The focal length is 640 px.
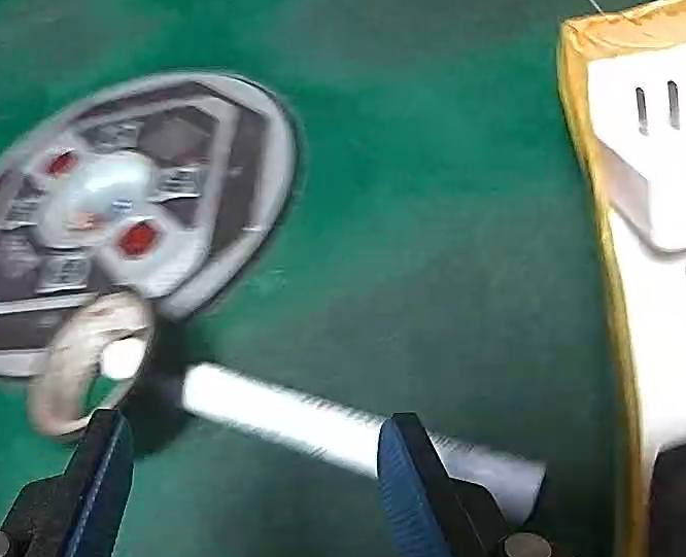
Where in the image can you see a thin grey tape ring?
(87, 367)

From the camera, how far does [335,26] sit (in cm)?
32.1

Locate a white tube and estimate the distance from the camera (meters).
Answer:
(312, 418), 0.172 meters

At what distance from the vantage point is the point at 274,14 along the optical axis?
34.6 centimetres

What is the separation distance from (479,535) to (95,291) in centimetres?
19.1

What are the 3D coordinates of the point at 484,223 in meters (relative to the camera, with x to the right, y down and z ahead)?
(0.049, -0.019, 0.217)

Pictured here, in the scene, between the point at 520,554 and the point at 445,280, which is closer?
the point at 520,554

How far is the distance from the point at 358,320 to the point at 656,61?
0.14 meters

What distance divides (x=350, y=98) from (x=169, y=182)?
0.09 m

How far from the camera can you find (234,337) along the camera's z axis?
21.0cm

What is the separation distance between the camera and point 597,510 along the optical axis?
15.0 centimetres

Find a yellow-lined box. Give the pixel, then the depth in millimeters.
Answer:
(601,119), 179 millimeters

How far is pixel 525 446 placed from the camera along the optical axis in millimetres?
166

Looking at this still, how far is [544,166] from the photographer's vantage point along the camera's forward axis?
0.745ft

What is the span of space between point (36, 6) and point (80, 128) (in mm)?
248

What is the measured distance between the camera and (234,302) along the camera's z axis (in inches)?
8.65

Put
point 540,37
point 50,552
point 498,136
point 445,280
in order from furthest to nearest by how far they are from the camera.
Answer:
point 540,37 > point 498,136 > point 445,280 > point 50,552

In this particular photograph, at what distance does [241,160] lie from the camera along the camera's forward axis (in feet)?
0.87

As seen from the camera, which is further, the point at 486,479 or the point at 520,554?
the point at 486,479

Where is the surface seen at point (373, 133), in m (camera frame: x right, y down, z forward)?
(0.013, -0.060, 0.260)
